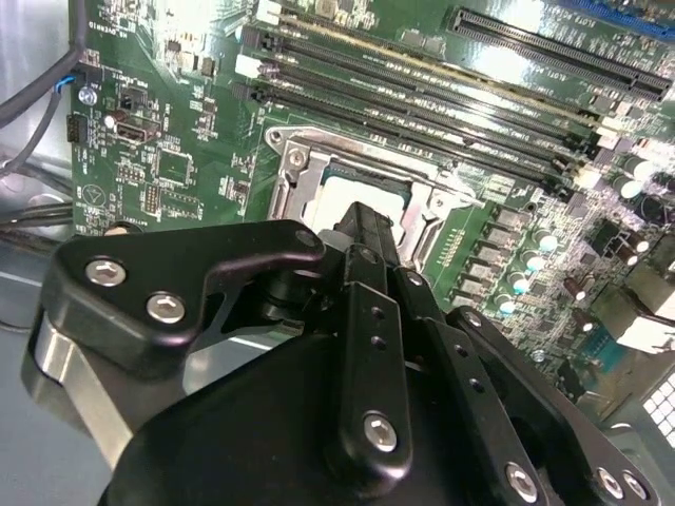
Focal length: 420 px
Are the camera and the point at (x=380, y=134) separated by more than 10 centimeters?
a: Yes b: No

a: Yes

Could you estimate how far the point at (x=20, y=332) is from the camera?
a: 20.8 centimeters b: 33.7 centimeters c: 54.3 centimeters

a: 20.8 centimeters

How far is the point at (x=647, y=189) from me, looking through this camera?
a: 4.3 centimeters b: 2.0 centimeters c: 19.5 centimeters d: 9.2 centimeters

c: 19.5 centimeters

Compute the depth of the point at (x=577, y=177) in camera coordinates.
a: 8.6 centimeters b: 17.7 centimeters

b: 17.7 centimeters

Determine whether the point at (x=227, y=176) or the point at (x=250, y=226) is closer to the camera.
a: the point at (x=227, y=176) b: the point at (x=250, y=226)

b: the point at (x=250, y=226)

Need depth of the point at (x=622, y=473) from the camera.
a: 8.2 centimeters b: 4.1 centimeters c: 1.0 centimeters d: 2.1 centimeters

a: 8.2 centimeters

